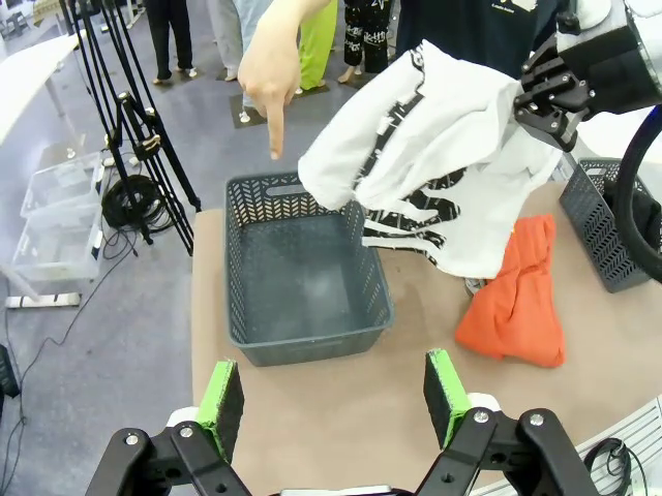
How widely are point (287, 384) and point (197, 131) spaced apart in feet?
6.810

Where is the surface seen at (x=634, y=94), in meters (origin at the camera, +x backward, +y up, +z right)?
(-0.185, 0.111, 0.218)

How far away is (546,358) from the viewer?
552 mm

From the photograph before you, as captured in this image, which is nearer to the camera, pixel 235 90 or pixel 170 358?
pixel 170 358

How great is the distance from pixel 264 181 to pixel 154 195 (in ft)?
4.921

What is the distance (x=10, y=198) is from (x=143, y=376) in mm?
1774

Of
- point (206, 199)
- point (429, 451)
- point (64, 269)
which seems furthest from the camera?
point (206, 199)

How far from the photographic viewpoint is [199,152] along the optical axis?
2101mm

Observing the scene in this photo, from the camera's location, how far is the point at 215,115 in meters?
2.311

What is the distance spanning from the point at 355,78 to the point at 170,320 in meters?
2.079

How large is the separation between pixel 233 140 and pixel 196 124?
1.107 feet

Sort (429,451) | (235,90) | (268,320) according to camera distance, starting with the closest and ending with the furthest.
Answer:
(429,451), (268,320), (235,90)

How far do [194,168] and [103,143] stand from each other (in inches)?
32.65

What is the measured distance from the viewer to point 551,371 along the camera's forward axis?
0.568 m

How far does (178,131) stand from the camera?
7.260 ft

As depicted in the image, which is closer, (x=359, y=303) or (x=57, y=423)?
(x=359, y=303)

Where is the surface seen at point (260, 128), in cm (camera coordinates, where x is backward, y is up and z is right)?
(-222.9, 75.5, -43.9)

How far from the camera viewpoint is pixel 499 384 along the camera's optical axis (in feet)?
1.828

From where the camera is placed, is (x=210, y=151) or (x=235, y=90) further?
(x=235, y=90)

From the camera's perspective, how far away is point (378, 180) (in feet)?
1.084

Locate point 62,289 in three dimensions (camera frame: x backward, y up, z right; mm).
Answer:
(-1538, -205, -1351)

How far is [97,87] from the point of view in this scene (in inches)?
95.39

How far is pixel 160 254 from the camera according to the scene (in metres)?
1.687
